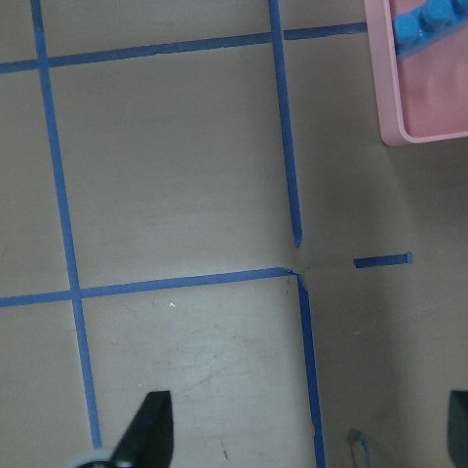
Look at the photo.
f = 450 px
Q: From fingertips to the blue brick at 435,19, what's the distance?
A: 36.5 centimeters in a straight line.
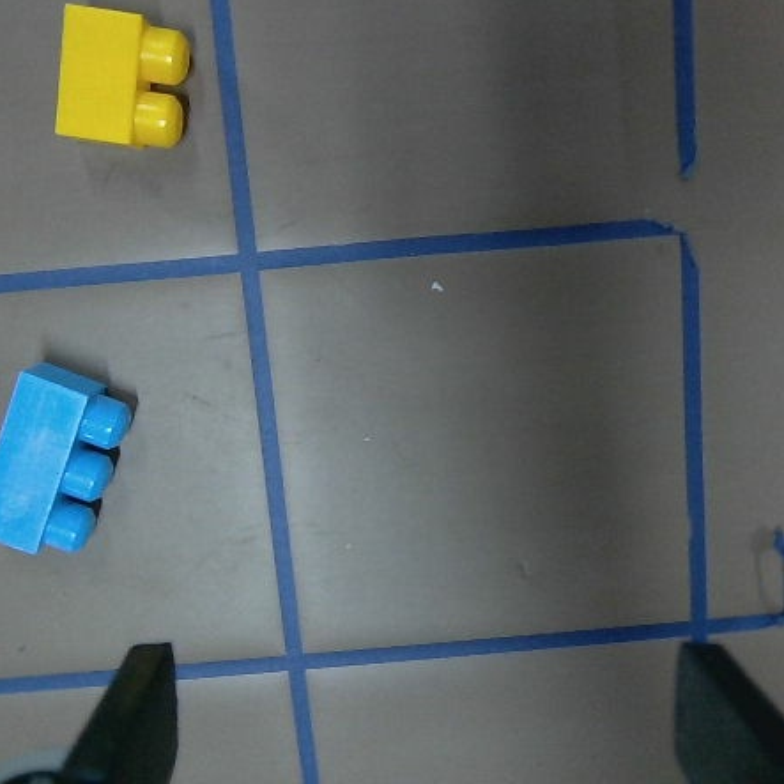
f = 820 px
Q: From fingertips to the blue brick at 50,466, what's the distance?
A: 32.6 centimeters in a straight line.
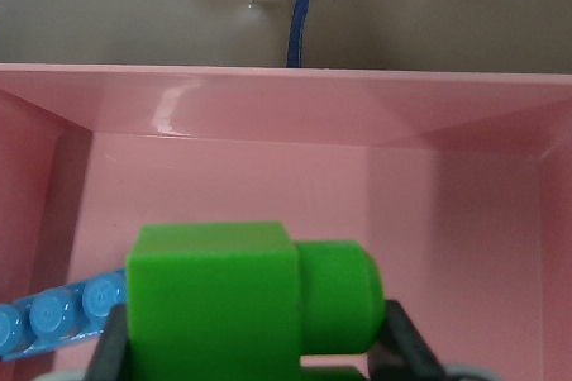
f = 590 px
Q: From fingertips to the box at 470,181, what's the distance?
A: 22.2 centimeters in a straight line.
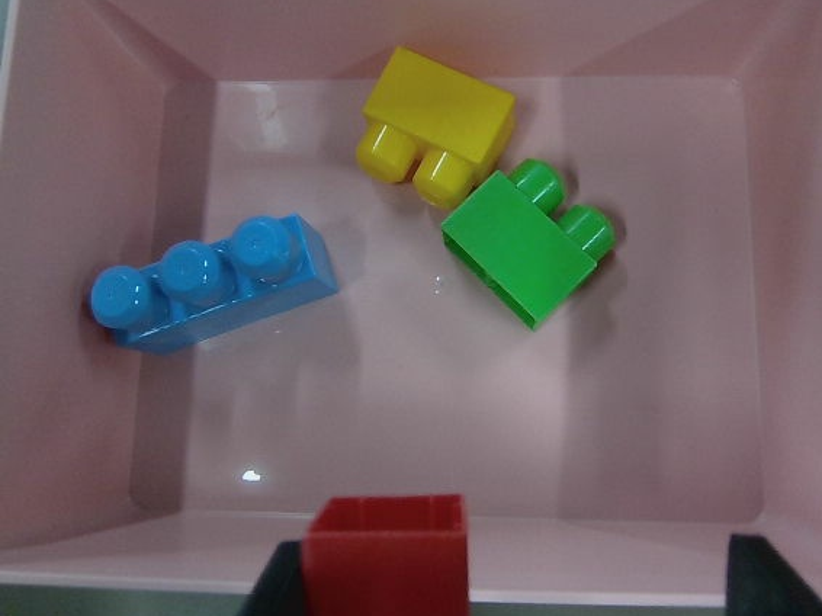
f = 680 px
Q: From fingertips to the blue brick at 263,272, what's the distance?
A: 17.2 centimeters in a straight line.
